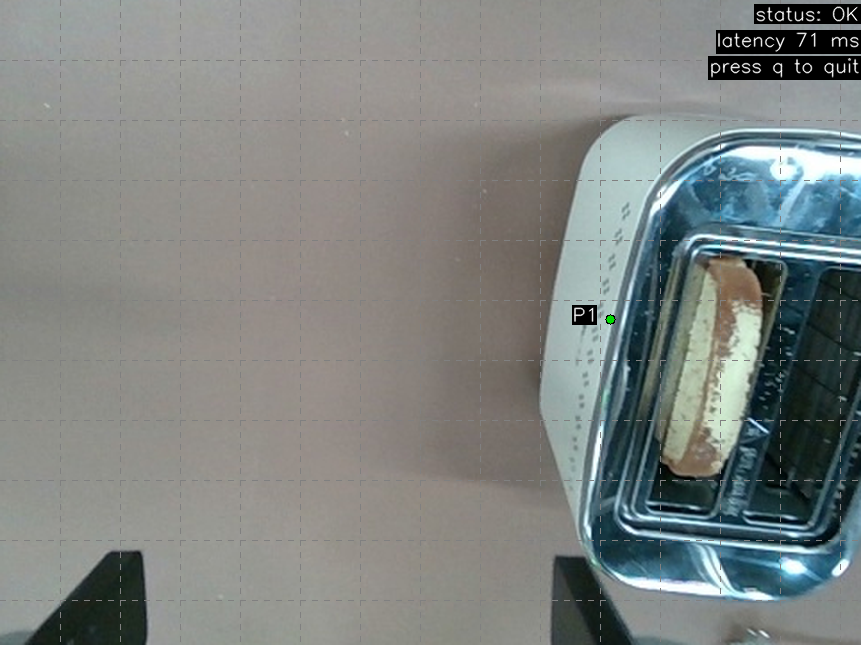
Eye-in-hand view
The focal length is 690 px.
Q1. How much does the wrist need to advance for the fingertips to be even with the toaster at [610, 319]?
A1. 7.3 inches.

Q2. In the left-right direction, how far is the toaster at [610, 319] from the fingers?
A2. 4.6 inches to the right.

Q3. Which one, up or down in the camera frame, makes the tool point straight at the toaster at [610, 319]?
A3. Up.

